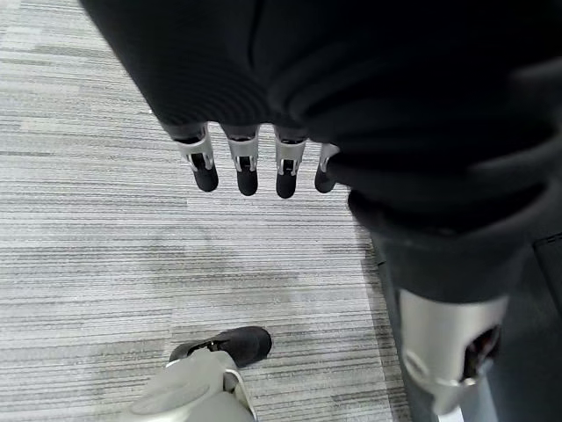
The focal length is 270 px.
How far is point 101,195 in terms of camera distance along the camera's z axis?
0.586m

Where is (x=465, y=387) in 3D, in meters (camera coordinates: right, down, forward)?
(0.048, 0.043, 0.074)

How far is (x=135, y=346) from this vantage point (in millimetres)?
498

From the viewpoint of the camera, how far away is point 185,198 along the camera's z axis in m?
0.621

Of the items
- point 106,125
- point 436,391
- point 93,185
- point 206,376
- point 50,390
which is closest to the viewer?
point 436,391

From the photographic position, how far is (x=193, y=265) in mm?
570

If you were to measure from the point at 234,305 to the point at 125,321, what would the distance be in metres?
0.198

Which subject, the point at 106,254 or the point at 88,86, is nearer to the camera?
the point at 106,254

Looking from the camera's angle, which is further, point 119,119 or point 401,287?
point 119,119

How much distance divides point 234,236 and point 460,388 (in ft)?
1.839

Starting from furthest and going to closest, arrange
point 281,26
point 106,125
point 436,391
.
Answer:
point 106,125 > point 436,391 > point 281,26

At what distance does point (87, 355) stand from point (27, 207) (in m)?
0.317

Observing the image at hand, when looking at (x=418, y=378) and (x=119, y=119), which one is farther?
(x=119, y=119)

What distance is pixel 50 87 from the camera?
26.05 inches

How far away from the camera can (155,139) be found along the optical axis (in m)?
0.664

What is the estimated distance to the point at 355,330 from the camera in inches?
23.27

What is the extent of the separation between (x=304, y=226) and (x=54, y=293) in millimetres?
502

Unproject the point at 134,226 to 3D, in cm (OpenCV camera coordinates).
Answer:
(-31.7, -0.2, 57.5)

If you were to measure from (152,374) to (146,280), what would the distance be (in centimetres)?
16.8

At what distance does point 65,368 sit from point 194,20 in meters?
0.613

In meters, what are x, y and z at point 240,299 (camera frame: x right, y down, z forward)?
(-0.097, 0.148, 0.565)

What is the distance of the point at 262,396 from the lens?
0.511 m

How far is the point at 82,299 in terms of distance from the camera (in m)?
0.507
